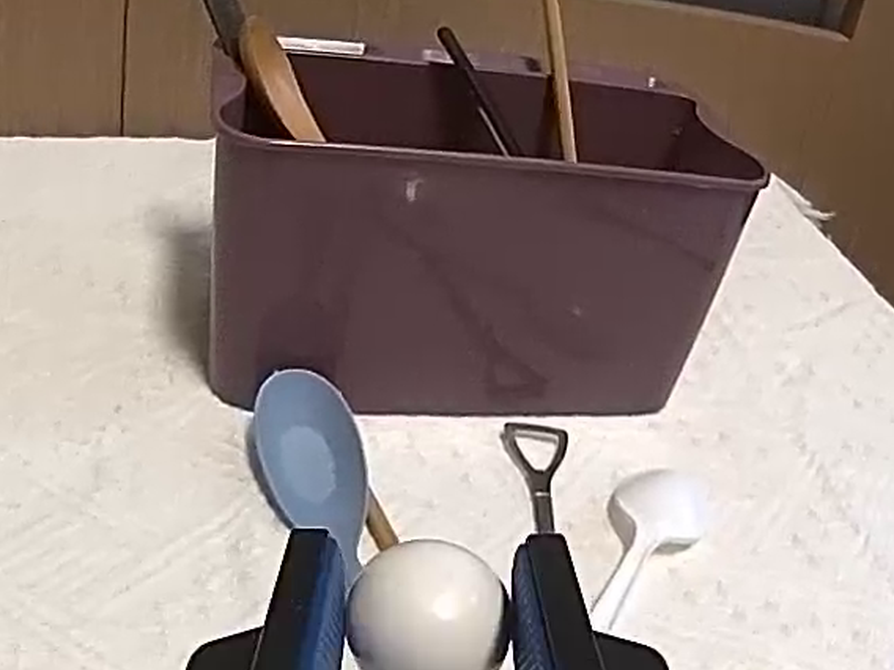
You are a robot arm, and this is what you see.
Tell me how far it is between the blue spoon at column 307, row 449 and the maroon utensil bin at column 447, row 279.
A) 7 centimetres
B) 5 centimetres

A

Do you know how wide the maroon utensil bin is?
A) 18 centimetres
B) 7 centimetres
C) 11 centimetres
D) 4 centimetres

A

